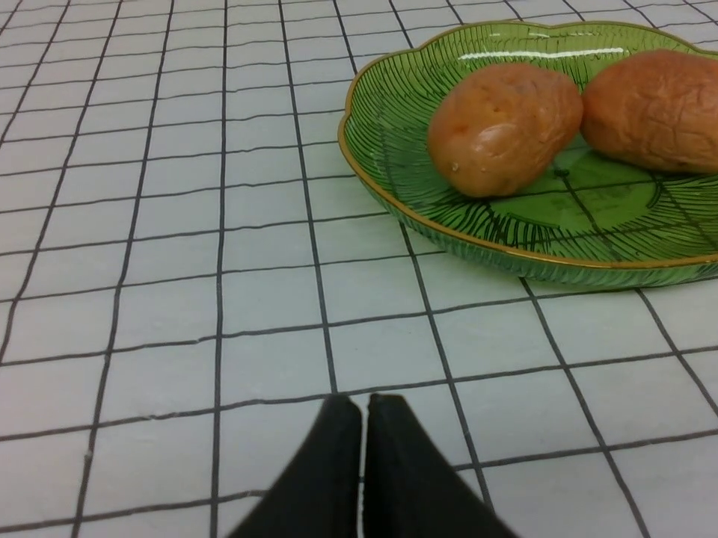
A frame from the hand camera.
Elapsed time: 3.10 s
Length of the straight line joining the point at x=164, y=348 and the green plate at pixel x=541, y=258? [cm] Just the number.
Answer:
16.6
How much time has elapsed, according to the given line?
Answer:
3.10 s
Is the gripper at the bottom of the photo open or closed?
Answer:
Closed, or nearly so
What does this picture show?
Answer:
Two brownish-orange, potato-like objects sit in a green dish with a gold rim on a white cloth with a dark grid, with the dark tips of a gripper at the bottom.
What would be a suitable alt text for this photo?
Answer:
A robot gripper near a green dish holding two potato-like items on a checked cloth.
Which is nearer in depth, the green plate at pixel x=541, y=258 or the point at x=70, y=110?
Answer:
green plate at pixel x=541, y=258
